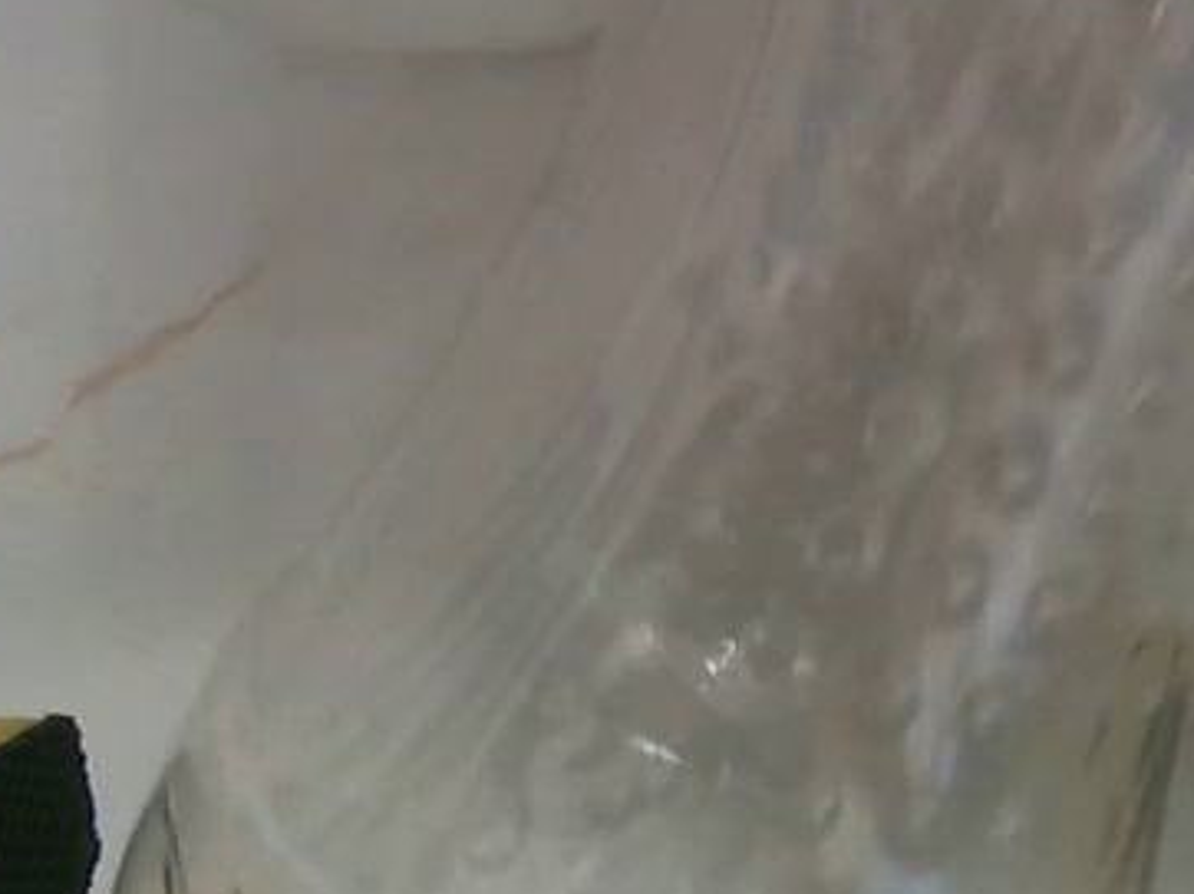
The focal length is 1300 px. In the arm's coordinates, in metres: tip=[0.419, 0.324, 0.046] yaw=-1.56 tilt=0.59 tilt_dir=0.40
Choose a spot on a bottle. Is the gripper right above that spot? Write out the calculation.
Bottle: pixel (687, 760)
Where the gripper would land: (777, 712)
Offset right in the picture ≈ -0.009 m
Offset up in the picture ≈ -0.005 m
Picture right, in the arm's axes = (cos(yaw), sin(yaw)) = (cos(-1.56), sin(-1.56)) = (0.011, -1.000)
Picture up, in the arm's axes = (-sin(yaw), cos(yaw)) = (1.000, 0.011)
Move = offset right * picture right + offset up * picture up = -0.009 * (0.011, -1.000) + (-0.005) * (1.000, 0.011) = (-0.005, 0.009) m
New position = tip + move = (0.419, 0.324) + (-0.005, 0.009) = (0.414, 0.333) m
Length of the move = sqrt((-0.005)^2 + 0.009^2) = 0.010 m
Lined up (within 0.02 m)? 0.010 < 0.02, so yes
